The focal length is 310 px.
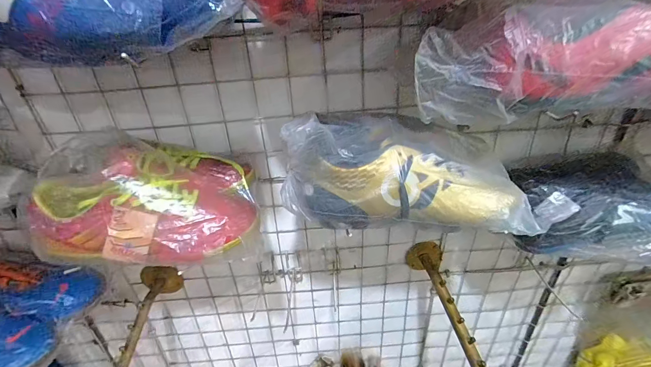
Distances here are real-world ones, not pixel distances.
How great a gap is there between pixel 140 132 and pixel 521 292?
0.78 metres

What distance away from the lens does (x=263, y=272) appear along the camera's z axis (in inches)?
22.51

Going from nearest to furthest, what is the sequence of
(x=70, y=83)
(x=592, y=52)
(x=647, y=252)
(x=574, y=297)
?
(x=592, y=52) < (x=647, y=252) < (x=70, y=83) < (x=574, y=297)

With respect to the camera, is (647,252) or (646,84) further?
(647,252)

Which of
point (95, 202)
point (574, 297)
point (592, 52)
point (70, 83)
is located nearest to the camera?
point (592, 52)

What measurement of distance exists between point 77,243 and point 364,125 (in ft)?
1.05

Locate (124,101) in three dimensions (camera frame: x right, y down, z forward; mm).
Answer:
(-272, -111, 415)

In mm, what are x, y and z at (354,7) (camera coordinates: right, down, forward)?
(35, -213, 371)

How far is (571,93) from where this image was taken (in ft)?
0.90

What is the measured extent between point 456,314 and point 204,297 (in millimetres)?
467

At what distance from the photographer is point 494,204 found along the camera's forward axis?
32.0cm

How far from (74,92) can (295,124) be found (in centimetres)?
30.7

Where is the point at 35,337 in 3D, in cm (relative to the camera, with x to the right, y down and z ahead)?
(-37.1, 19.7, 39.2)

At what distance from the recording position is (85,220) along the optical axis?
0.30m

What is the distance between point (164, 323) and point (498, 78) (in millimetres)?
729

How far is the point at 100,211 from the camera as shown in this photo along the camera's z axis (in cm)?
30.4

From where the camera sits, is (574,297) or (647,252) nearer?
(647,252)

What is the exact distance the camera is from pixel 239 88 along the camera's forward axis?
0.42 metres

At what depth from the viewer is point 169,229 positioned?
12.06 inches

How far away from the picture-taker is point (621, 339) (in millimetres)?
701

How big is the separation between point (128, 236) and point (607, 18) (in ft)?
1.57

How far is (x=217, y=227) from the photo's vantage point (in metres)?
0.31
